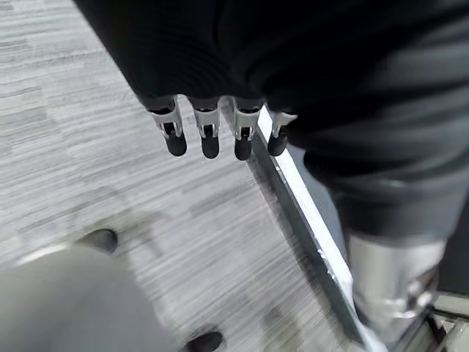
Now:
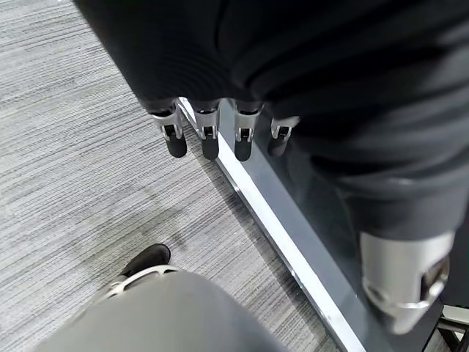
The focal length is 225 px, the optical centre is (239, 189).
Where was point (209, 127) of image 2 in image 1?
on the gripper
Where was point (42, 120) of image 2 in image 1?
[103, 79]
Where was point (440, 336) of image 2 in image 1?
[429, 330]
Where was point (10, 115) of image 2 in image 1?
[75, 70]
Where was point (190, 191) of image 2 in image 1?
[225, 163]
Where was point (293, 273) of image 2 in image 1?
[315, 242]
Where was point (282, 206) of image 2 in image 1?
[311, 182]
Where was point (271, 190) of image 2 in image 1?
[303, 166]
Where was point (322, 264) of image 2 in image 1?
[340, 237]
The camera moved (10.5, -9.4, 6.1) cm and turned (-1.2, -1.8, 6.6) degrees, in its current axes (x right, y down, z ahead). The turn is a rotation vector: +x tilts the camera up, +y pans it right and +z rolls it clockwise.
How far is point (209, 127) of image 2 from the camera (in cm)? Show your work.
In image 1: it moves with the camera, so can't triangulate
Depth ≈ 15.9 cm
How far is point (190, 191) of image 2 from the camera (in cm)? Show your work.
In image 1: (225, 163)
Lens distortion: small
Corrected for the turn = (225, 163) rotated by (1.2, 1.8, -6.6) degrees = (229, 160)
Shift in x = 229 - 190 = 39 px
Pixels from centre = 229 - 239 = -10 px
Depth = (focal length * move right - pixels from centre * move ahead) / shift = (225 * 10.5 - (-10) * 6.1) / 39 = (2362.5 - (-61)) / 39 = 2423.5 / 39 = 62.1 cm
